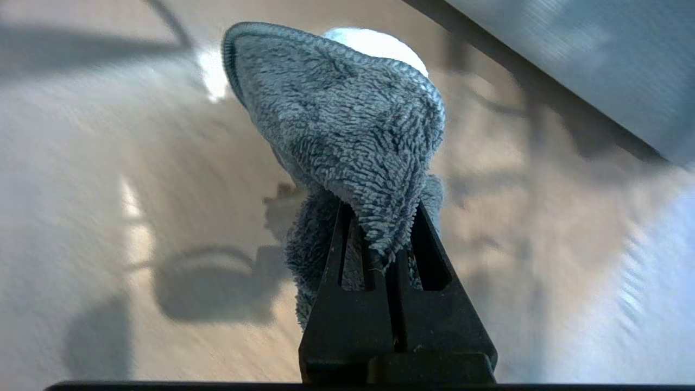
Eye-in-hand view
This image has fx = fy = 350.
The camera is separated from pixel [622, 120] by 319 millimetres.
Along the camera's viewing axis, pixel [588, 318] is 402 millimetres out.
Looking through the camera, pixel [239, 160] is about 258 millimetres away.
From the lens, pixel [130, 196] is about 241 millimetres away.
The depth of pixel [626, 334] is 427 millimetres.
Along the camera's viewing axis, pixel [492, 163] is 319 millimetres out.
